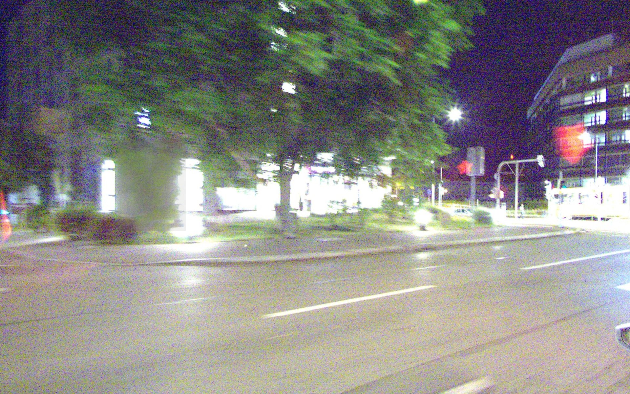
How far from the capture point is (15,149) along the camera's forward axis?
20.5 metres

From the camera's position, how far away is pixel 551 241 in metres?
10.9

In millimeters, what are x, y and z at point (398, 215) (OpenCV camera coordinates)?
(4811, 919, 19210)

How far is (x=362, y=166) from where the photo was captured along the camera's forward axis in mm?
14397

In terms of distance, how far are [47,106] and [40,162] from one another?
34.3 feet

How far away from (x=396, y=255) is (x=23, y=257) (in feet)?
29.5

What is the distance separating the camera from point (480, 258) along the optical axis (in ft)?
25.3

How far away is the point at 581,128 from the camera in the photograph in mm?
60514

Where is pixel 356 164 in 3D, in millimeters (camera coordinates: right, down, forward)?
(1417, -1189, 11664)

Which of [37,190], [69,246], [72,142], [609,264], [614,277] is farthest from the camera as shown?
[37,190]

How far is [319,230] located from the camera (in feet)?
36.8

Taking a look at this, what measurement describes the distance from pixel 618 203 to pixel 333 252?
1446 inches

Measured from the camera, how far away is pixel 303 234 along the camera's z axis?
394 inches

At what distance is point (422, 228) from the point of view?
41.7 ft

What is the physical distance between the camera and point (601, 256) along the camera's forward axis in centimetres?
821

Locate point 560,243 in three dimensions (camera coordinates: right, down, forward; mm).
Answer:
(7885, 1378, 10468)

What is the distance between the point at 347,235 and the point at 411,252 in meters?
2.31

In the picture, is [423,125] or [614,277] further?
[423,125]

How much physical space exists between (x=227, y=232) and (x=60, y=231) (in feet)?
27.6

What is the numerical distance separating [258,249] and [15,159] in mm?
21825

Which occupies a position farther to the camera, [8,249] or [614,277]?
[8,249]

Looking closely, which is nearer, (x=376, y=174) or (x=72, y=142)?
(x=376, y=174)

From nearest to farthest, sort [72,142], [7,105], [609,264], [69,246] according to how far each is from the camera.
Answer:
[609,264] → [69,246] → [72,142] → [7,105]
